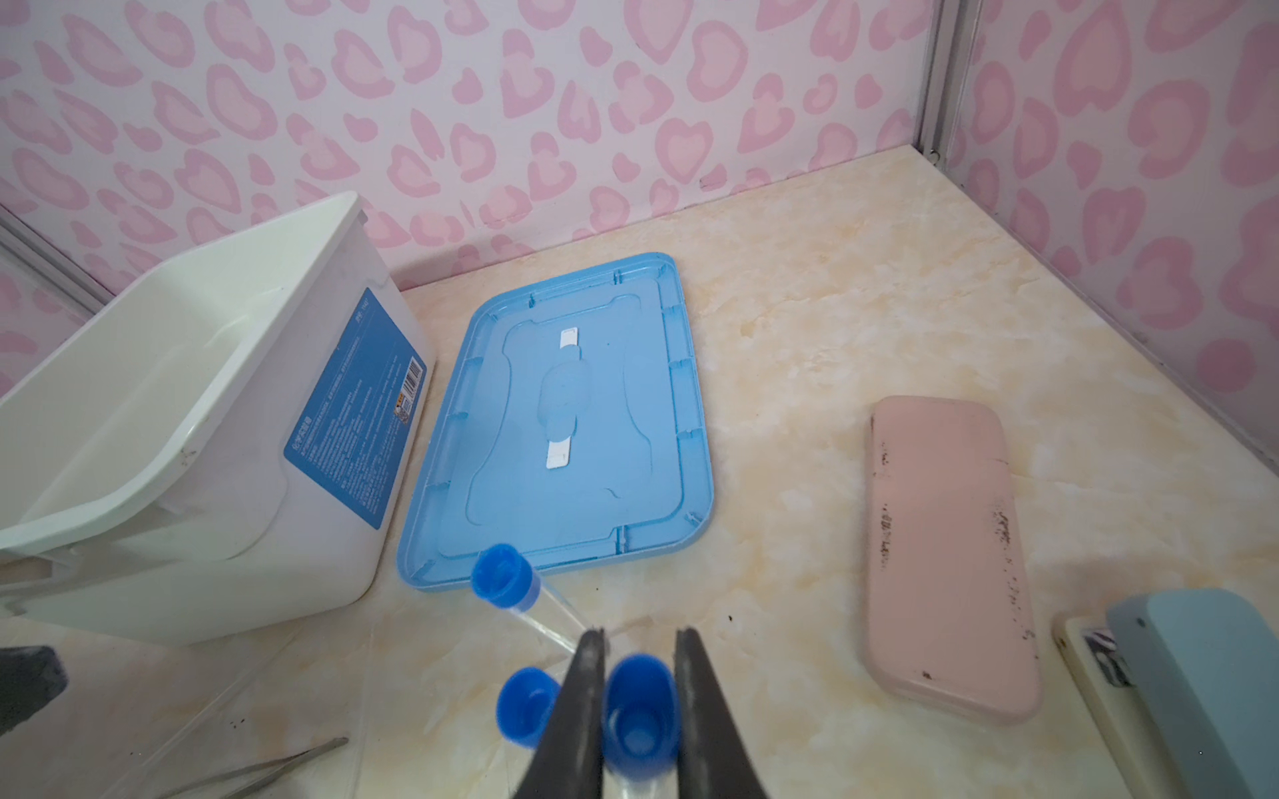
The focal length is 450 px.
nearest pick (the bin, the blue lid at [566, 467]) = bin
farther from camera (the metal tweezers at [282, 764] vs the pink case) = metal tweezers
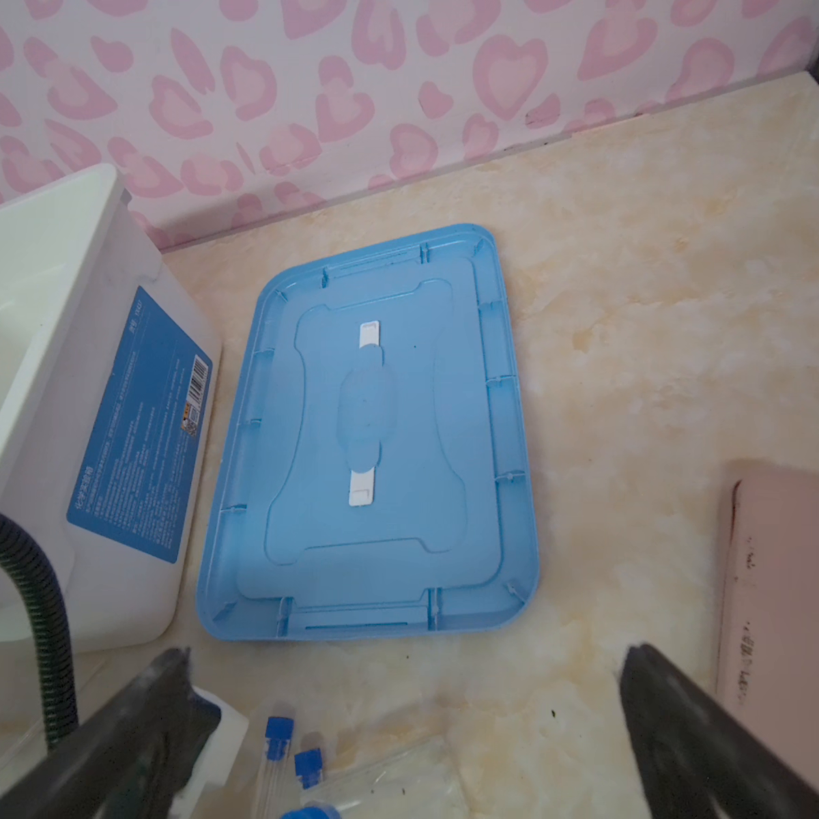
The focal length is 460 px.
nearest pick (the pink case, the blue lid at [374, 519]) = pink case
